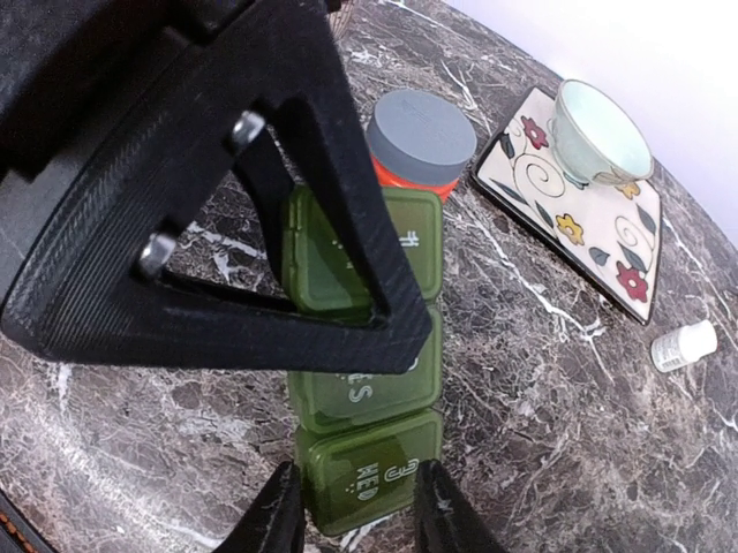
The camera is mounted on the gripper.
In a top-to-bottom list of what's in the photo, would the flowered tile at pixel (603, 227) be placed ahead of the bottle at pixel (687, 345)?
Yes

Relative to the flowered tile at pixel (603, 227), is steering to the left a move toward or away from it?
Away from

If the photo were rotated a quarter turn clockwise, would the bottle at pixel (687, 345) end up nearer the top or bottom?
Bottom

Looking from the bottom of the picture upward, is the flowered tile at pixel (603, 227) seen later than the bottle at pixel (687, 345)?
Yes

